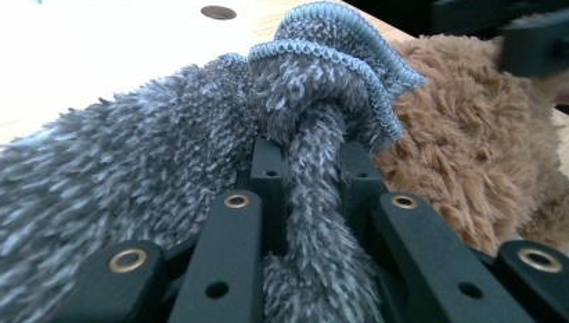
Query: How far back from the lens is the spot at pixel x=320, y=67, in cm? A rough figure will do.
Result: The depth is 10 cm.
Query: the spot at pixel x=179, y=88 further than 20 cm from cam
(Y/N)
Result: N
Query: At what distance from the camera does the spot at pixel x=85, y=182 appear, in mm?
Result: Depth: 83 mm.
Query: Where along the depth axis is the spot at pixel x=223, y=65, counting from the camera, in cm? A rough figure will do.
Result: That's 13 cm.
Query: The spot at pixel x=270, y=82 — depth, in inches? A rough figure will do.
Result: Somewhere near 4 in.
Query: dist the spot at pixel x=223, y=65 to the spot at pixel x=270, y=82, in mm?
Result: It comes to 36 mm.
